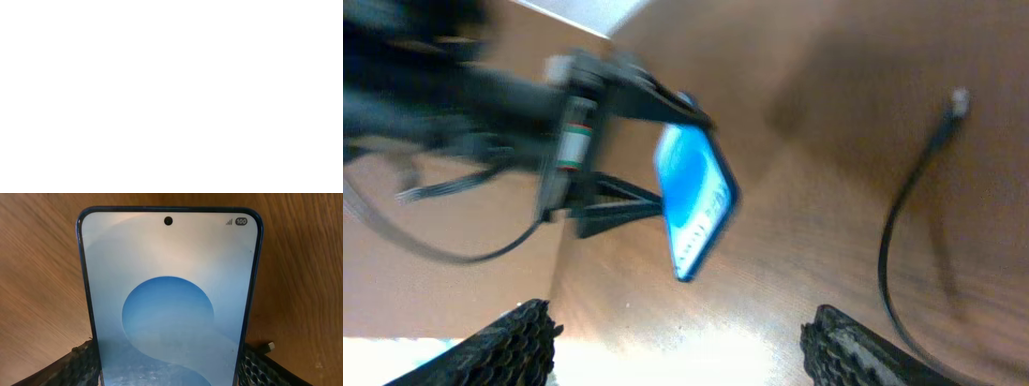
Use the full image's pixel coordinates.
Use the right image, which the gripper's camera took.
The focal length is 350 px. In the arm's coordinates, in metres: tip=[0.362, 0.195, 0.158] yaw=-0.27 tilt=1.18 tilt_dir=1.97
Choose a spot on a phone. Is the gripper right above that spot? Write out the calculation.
Phone: pixel (695, 199)
Going straight down, the gripper lands at: (949, 326)
Offset right in the picture ≈ -0.085 m
Offset up in the picture ≈ 0.076 m
Picture right, in the arm's axes = (cos(yaw), sin(yaw)) = (cos(-0.27), sin(-0.27)) = (0.964, -0.267)
Picture up, in the arm's axes = (-sin(yaw), cos(yaw)) = (0.267, 0.964)
Move = offset right × picture right + offset up × picture up = -0.085 × (0.964, -0.267) + 0.076 × (0.267, 0.964) = (-0.062, 0.096) m
Goal = tip + move = (0.362, 0.195) + (-0.062, 0.096) = (0.300, 0.291) m
Distance to move = √((-0.062)² + 0.096²) = 0.114 m
Lined up (within 0.02 m)? 0.114 ≥ 0.02, so no
